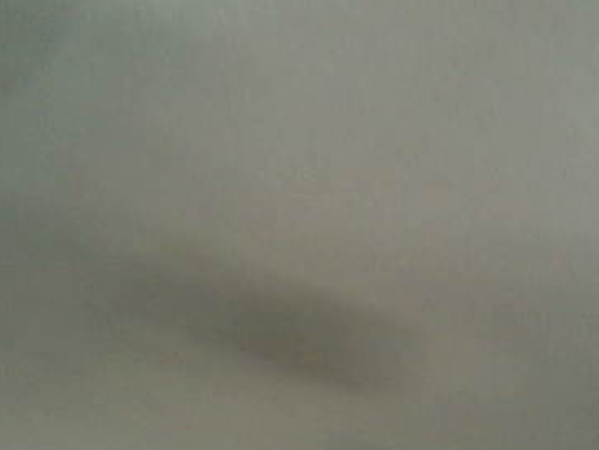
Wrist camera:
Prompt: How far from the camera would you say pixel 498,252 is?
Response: Its depth is about 8.3 inches.

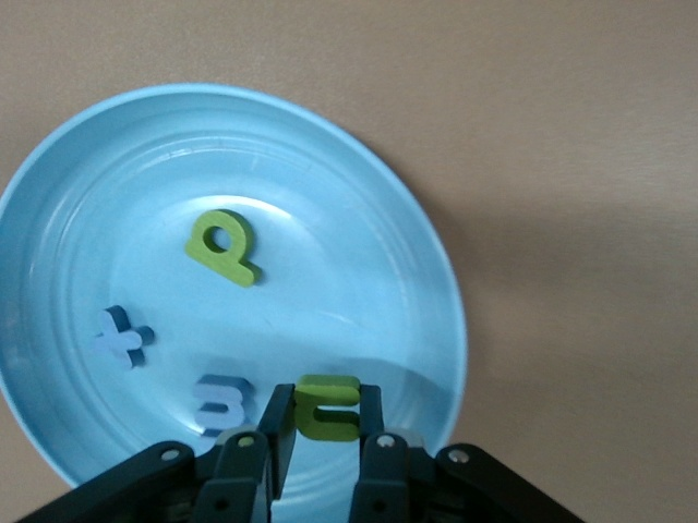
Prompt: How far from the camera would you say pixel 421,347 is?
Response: Its depth is about 6.8 inches.

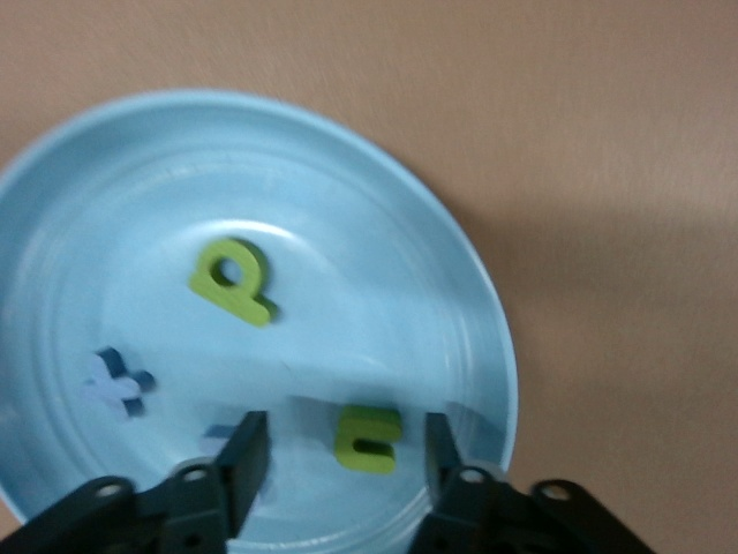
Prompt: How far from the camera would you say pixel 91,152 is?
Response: Its depth is about 5.7 inches.

